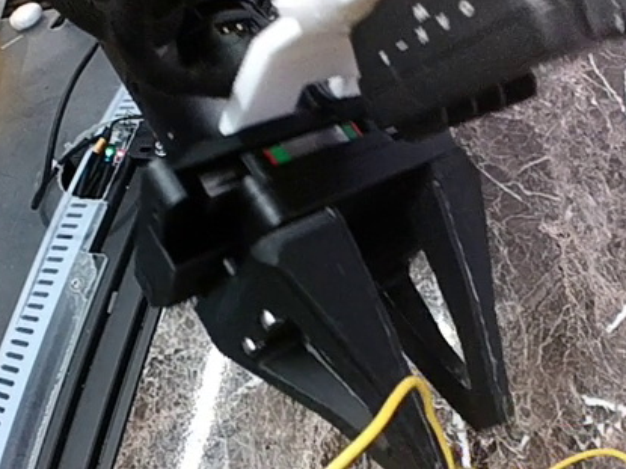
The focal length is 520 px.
Is the surface at 273,187 out past 2.6 inches from the camera? True or false? True
Work out which of the surface at 418,65 and the surface at 97,427 is closer to the camera. surface at 418,65
Estimate the true distance between the surface at 97,427 and the surface at 418,65. I need it in inches. Digits only. 12.6
Find the distance between the surface at 192,2 and the camera. I need it in inches. Digits only. 5.9
The surface at 74,242 or the surface at 572,334: which one is farther away from the camera? surface at 74,242
